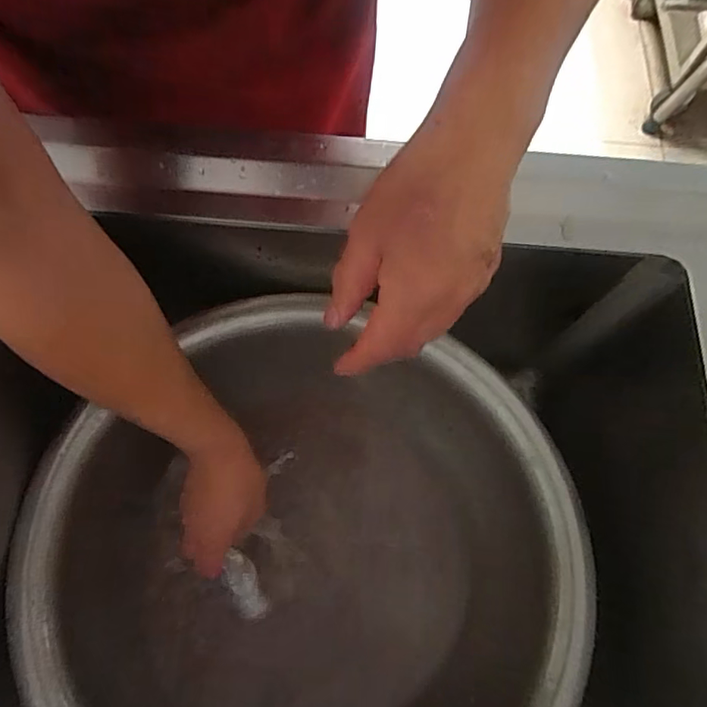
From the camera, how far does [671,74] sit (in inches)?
61.92

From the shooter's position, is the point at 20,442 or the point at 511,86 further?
the point at 20,442

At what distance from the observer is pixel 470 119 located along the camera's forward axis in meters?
0.274

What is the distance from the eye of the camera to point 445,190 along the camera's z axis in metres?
0.272

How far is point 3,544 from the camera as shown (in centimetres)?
34.8

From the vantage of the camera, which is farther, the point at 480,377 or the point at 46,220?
the point at 480,377

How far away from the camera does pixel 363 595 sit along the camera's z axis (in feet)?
1.544

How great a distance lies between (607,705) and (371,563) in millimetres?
240

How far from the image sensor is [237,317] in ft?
1.533

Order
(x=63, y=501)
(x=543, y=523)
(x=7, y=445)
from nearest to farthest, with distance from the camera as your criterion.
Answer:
(x=7, y=445) < (x=63, y=501) < (x=543, y=523)

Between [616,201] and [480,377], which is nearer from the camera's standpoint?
[480,377]

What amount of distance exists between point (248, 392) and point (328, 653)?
28.3 centimetres

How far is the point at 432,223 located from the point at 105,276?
0.670 ft

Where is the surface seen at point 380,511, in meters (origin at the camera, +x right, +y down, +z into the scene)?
(0.026, 0.172, 0.511)

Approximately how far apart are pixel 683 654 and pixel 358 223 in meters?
0.387

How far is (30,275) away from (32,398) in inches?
5.75

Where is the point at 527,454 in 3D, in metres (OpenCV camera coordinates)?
(0.151, 0.095, 0.450)

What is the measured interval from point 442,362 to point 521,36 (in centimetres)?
25.8

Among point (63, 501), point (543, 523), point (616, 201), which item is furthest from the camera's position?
point (616, 201)

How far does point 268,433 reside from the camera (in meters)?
0.543

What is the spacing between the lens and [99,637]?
371mm

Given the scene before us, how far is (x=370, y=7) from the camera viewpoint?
1.738 feet

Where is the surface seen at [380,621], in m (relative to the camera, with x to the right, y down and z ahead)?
(0.023, 0.262, 0.452)
